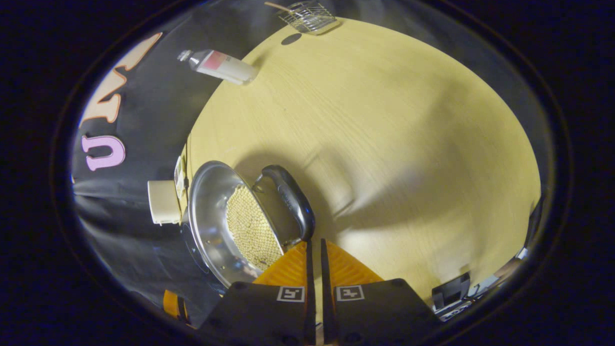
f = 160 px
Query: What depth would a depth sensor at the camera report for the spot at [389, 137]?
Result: 15.8 centimeters.
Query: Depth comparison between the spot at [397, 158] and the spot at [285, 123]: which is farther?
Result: The spot at [285, 123].
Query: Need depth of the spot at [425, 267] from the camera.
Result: 12.0 centimeters.
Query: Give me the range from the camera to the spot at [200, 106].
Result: 44.8 centimeters.
